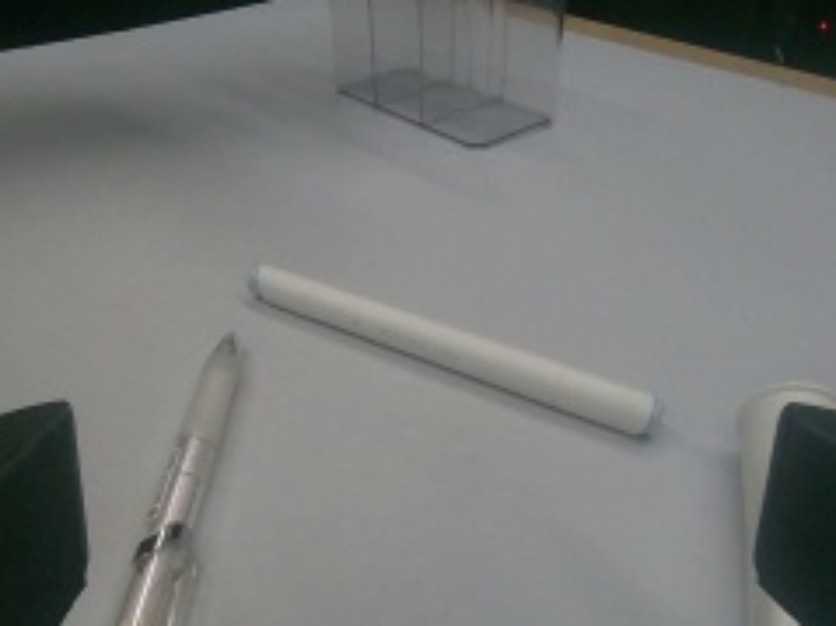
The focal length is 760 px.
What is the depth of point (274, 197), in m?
0.347
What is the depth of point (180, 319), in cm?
27.1
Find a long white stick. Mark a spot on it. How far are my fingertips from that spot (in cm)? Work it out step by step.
Where the fingertips would meet: at (399, 428), depth ≈ 11.2 cm
Long white stick: at (456, 347), depth ≈ 23.4 cm
Forward = object depth − fingertip depth = 23.4 − 11.2 = 12.2 cm
Right of the fingertips ≈ 2.7 cm
Down from the fingertips ≈ -1.8 cm
Total distance = √(forward² + right² + down²) = √(12.2² + 2.7² + (-1.8)²) = 12.6 cm
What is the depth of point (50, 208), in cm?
34.6
